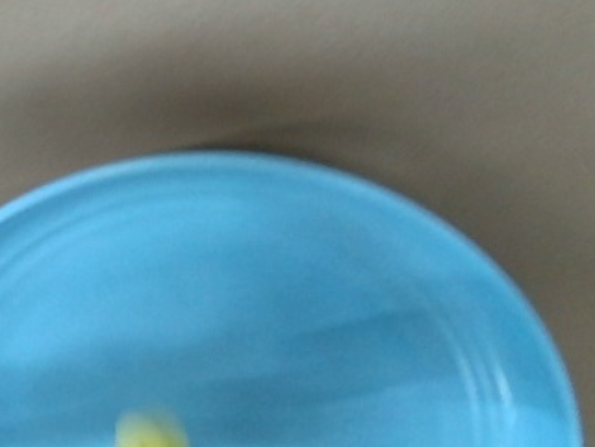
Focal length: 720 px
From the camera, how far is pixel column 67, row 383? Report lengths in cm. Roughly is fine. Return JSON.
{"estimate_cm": 20}
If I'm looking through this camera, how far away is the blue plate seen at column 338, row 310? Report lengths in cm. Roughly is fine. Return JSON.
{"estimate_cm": 20}
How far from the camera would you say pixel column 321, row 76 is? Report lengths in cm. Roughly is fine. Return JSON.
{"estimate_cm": 19}
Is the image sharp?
No, it's blurry.
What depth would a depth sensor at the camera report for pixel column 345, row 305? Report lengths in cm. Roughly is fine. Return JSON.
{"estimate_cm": 20}
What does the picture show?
A blurry close-up shows part of a round blue plate on a plain grey-brown surface, with a small yellow thing at the bottom edge.
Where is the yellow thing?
It appears to be on the blue plate.
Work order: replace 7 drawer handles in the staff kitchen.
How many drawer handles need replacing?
7 drawer handles
